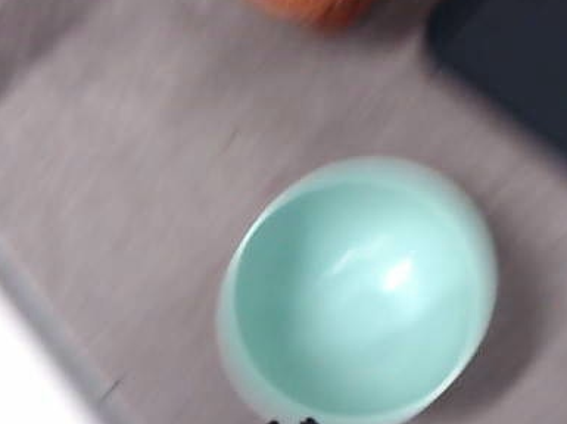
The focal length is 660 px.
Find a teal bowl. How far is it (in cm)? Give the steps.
Position in the image: (357, 299)
Edges: (256, 223), (457, 374)
Apparent size = √((457 − 256)² + (374 − 223)²) = 251 px
Real size ≈ 12.0 cm
Distance = focal length × real size / apparent size = 660 × 12.0 / 251 = 31.6 cm
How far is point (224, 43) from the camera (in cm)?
43.1
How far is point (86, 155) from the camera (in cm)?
43.5
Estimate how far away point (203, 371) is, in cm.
36.4
